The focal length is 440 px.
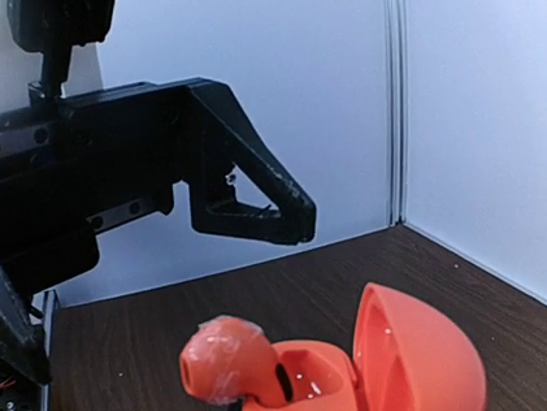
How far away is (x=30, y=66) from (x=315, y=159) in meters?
0.72

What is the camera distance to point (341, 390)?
0.07m

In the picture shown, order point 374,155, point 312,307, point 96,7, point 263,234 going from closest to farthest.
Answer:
point 96,7
point 263,234
point 312,307
point 374,155

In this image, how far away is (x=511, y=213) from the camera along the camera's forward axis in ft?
2.16

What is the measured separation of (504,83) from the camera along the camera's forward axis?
61.9cm

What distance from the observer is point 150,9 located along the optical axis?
0.64m

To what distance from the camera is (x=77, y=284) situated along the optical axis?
72.2 centimetres

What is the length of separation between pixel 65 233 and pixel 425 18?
785 millimetres

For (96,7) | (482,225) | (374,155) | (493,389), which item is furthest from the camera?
(374,155)

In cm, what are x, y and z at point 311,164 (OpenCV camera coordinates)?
(7.3, -7.9, 84.6)

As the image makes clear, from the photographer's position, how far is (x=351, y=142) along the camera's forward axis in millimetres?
868

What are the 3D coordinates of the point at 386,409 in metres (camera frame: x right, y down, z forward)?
(0.018, 0.033, 0.065)

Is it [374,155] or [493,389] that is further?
[374,155]

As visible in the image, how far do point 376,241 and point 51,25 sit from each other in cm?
78.3

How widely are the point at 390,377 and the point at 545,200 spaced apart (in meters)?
0.66

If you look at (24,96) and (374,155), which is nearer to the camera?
(24,96)

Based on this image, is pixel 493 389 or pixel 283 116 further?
pixel 283 116

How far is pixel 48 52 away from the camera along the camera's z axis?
0.13 metres

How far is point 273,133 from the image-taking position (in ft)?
2.61

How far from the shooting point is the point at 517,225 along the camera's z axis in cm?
64.9

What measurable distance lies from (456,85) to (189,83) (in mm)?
674

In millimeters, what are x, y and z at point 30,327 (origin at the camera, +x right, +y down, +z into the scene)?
(-55, 28, 87)

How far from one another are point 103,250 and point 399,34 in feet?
2.29
